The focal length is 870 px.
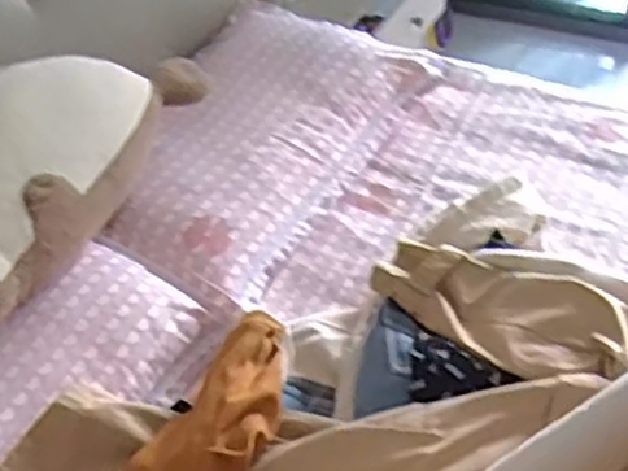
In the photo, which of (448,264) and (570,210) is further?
(570,210)

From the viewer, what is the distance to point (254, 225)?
49.83 inches

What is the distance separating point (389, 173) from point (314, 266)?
24.4cm

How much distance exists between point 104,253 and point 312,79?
48.6cm

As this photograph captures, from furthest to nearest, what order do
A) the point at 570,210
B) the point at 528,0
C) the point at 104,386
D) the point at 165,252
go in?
the point at 528,0
the point at 570,210
the point at 165,252
the point at 104,386

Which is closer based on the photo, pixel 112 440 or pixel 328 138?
pixel 112 440

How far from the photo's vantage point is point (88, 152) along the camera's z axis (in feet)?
3.717

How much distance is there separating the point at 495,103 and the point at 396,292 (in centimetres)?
60.7

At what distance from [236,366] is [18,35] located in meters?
0.590

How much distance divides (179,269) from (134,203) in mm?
133

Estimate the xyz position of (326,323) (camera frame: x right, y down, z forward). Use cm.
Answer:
(1.6, 11.8, 116.9)

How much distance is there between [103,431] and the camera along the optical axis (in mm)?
1000

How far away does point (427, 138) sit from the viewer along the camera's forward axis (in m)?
1.494

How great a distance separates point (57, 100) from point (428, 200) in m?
0.589

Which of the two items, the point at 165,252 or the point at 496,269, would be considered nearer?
the point at 496,269

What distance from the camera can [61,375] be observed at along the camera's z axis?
1.052 meters

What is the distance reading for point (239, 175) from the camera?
1298 millimetres

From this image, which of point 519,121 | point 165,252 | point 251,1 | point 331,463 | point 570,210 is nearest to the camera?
point 331,463

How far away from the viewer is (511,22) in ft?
8.707

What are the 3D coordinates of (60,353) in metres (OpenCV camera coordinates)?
(-0.315, 0.147, 1.068)

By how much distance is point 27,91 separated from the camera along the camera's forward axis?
3.659 feet

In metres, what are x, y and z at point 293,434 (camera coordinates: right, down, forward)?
(-0.023, 0.223, 0.981)

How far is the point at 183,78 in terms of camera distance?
1294 mm
